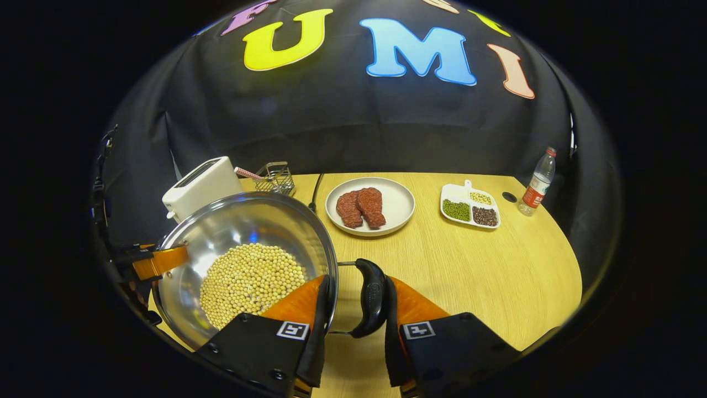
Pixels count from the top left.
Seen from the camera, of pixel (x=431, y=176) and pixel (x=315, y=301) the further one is pixel (x=431, y=176).
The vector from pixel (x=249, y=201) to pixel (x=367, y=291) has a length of 8.0 in.
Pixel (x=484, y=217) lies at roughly 13.3 in from the camera.
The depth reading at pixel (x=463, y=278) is 9.5 in.
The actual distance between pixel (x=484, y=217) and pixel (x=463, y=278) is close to 7.4 in.
